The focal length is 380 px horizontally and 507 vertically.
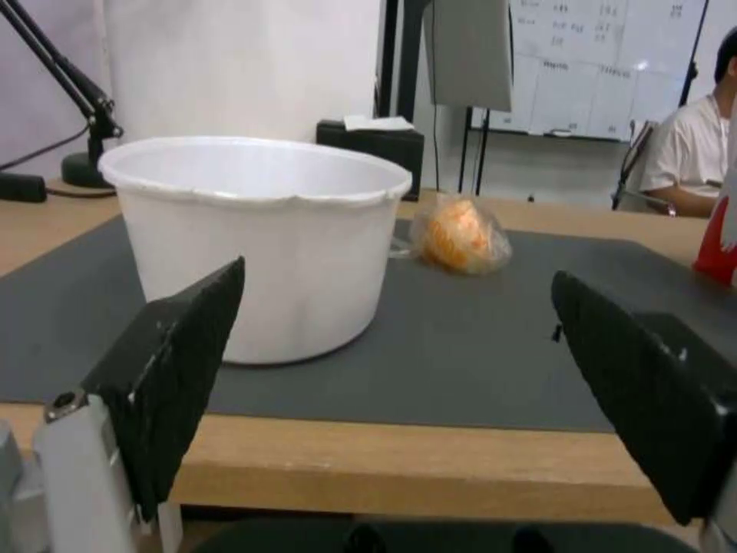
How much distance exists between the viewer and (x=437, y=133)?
2.83 metres

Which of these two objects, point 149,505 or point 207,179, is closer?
point 149,505

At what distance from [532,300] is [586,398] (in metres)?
0.13

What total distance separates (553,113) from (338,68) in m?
2.52

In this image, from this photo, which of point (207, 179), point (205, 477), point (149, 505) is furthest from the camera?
point (207, 179)

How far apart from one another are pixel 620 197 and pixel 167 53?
2220 millimetres

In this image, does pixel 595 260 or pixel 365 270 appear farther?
pixel 595 260

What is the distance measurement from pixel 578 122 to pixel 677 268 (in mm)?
2654

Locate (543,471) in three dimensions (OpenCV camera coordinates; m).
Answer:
(0.101, 0.085, 0.213)

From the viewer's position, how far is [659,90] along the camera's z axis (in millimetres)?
2759

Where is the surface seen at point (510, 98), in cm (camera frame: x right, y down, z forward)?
(66.4, -62.4, 174.7)

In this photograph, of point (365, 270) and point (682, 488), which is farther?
point (365, 270)

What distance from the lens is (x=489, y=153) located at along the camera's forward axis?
2946mm

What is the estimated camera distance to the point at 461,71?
185.8 cm

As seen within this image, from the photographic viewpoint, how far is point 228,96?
2.510ft

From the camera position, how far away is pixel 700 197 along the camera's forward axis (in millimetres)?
1717

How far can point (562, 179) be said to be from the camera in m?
3.04

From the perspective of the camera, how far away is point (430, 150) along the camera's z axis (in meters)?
2.88

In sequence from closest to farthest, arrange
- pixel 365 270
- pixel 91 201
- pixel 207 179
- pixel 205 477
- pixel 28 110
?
pixel 205 477
pixel 365 270
pixel 207 179
pixel 91 201
pixel 28 110

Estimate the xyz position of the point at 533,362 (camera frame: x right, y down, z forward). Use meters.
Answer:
(0.133, 0.052, 0.300)

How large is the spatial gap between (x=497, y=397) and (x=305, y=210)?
16.2 cm

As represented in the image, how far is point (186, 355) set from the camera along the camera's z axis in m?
0.09

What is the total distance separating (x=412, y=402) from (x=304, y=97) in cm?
65.1
